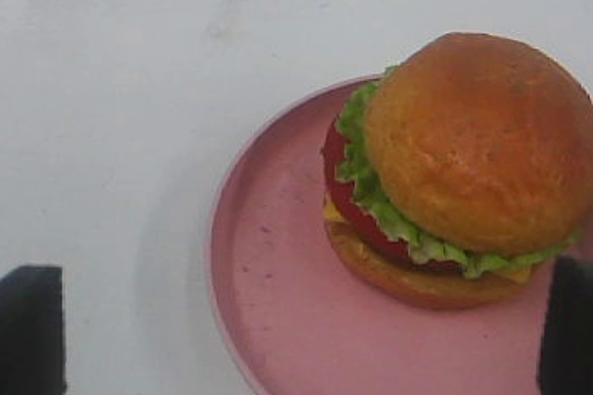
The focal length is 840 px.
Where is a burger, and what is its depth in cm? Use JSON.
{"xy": [466, 158], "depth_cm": 32.3}
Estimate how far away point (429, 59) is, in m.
0.352
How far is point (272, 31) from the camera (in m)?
0.504
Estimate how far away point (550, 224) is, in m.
0.326
